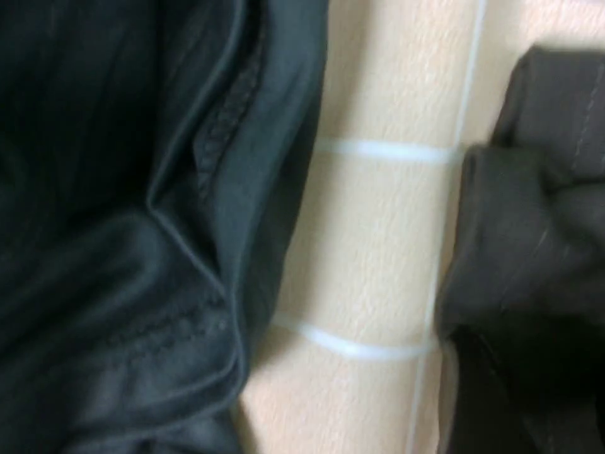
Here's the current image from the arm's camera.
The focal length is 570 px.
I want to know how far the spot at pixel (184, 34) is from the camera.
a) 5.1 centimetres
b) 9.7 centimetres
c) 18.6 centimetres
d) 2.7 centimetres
b
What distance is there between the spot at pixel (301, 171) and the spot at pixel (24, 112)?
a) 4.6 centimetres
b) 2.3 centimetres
a
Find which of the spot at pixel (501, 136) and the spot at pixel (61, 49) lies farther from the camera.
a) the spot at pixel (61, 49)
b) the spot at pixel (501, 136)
b
